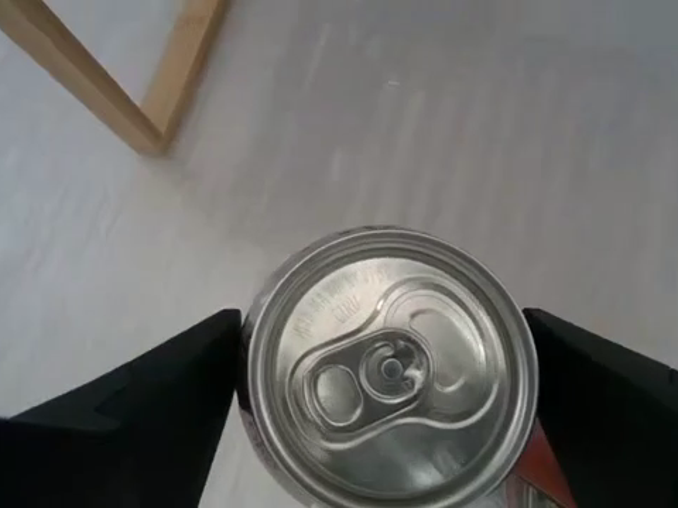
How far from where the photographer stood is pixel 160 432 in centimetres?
6.8

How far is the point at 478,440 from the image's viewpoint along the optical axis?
3.29 inches

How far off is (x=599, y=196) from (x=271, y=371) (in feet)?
0.624

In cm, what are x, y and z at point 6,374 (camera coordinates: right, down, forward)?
(-16.0, 5.8, 21.2)

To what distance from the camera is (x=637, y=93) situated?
222mm

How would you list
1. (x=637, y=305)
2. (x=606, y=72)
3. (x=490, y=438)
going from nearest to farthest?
(x=490, y=438)
(x=637, y=305)
(x=606, y=72)

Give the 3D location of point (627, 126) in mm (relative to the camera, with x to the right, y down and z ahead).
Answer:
(136, -60, 219)

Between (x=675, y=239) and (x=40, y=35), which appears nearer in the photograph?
(x=40, y=35)

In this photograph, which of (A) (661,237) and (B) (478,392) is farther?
(A) (661,237)

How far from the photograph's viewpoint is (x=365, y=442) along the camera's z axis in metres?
0.083

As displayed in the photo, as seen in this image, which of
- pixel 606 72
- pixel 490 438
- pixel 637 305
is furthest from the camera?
pixel 606 72

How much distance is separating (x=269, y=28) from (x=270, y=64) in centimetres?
2.2

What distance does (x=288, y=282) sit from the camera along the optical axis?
3.55 inches

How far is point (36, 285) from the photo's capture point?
0.723 ft

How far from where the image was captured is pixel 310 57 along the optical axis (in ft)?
0.782

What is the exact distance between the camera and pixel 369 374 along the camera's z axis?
86 mm

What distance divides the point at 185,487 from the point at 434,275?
0.060m

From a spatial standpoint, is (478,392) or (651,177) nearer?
(478,392)

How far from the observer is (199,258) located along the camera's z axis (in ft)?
0.712

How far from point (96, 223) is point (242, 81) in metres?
0.105

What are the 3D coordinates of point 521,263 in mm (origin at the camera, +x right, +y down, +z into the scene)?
(82, 4, 208)

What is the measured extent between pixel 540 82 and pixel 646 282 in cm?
10.6

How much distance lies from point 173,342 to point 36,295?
17.8 cm
